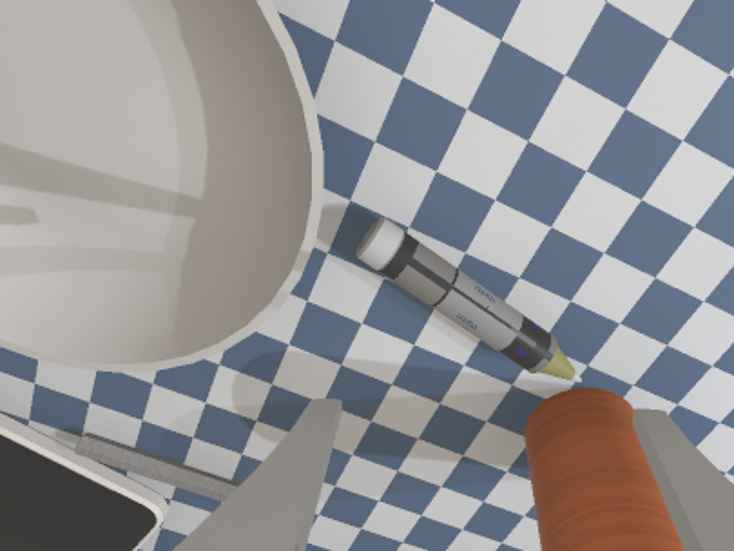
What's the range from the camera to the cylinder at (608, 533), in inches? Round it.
around 6 in
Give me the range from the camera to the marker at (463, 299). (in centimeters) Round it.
around 17 cm
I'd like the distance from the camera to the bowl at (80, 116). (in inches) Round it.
around 7 in
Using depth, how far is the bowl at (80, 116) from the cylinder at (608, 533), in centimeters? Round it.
around 19 cm
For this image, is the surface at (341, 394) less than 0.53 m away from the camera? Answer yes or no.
yes
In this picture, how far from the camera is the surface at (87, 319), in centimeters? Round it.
around 19 cm
